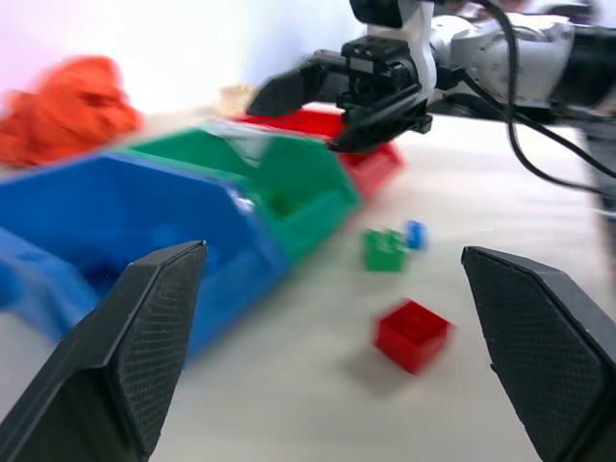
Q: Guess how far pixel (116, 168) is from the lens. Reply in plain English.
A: About 29.8 centimetres.
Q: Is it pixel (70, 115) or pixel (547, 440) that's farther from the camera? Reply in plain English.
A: That's pixel (70, 115).
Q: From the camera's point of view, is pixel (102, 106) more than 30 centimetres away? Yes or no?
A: yes
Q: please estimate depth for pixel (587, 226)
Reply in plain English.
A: It's 36.2 centimetres away.
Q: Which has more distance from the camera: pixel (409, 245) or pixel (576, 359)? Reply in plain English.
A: It would be pixel (409, 245).
